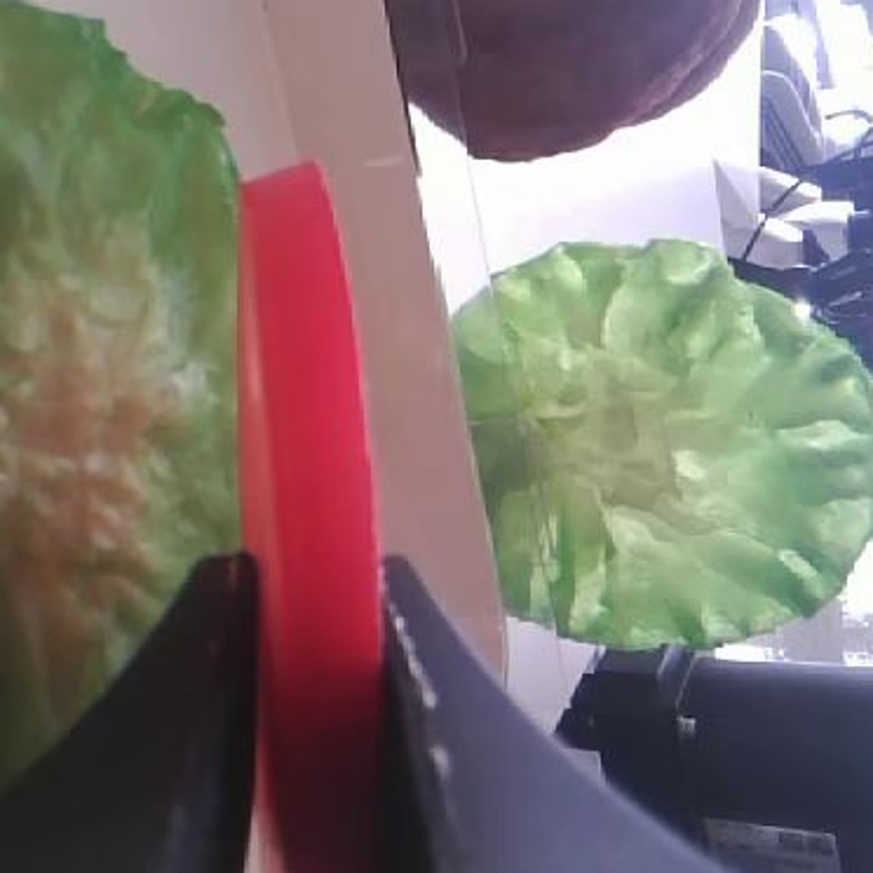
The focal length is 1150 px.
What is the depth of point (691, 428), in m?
0.296
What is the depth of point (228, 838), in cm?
9.0
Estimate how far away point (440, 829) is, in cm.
7.1
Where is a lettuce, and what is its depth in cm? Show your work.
Pixel: (679, 444)
Endpoints: (645, 248), (713, 643)
Span in the image = √((713 − 645)² + (643 − 248)²) = 401 px
True span ≈ 11.2 cm
Depth = focal length × true span ÷ span in the image = 1150 × 11.2 ÷ 401 = 32.1 cm
